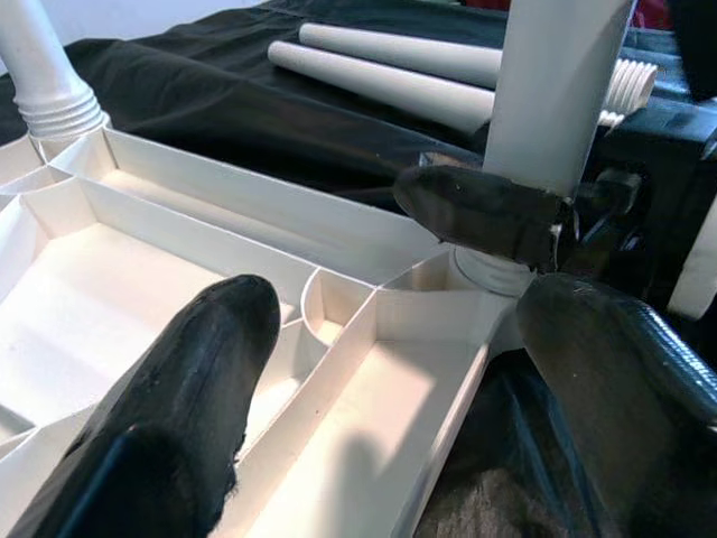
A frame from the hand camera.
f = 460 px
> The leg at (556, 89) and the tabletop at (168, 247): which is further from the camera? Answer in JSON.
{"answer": "tabletop"}
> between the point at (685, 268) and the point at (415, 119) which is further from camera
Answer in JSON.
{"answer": "point at (415, 119)"}
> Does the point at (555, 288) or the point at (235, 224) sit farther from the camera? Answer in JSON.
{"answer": "point at (235, 224)"}
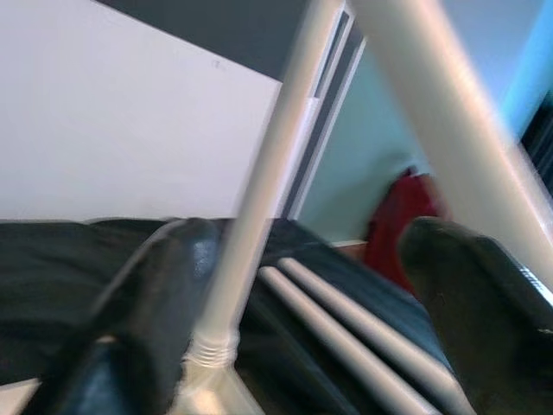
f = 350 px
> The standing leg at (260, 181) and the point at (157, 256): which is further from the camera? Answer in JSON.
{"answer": "standing leg at (260, 181)"}
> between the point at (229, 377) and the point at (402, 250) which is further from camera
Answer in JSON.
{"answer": "point at (229, 377)"}
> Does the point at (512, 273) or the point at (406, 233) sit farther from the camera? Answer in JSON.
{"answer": "point at (406, 233)"}
